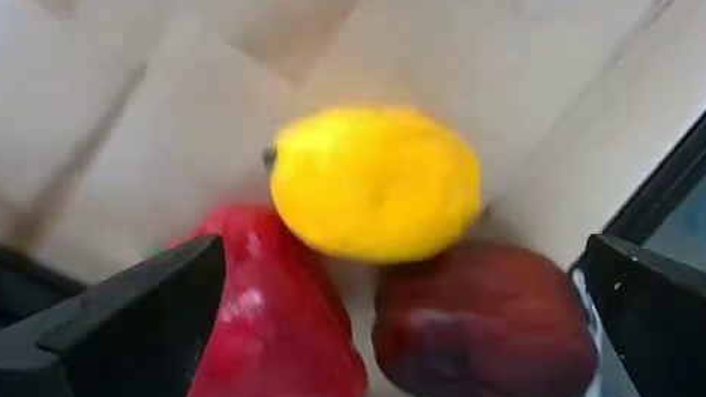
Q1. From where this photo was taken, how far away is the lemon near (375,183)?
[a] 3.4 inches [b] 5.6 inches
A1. [b] 5.6 inches

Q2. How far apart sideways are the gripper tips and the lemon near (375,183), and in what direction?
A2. Left by 0.3 inches.

